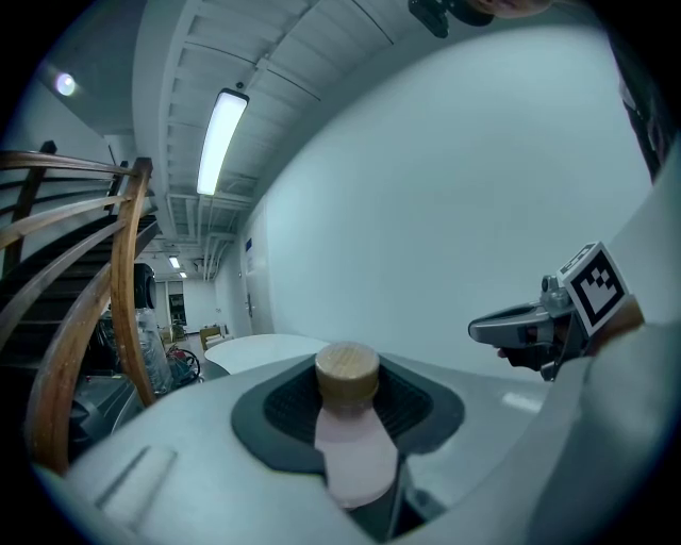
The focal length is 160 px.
please estimate depth for the spot at (211, 176) 41 inches.
What's the distance from my viewpoint to the spot at (425, 303)? 21 inches.
Find the depth of the spot at (231, 199). 63 inches.
What is the Euclidean distance between the spot at (280, 279) and the spot at (282, 198)? 26 inches.
Give me the depth of the spot at (389, 184). 24 inches.
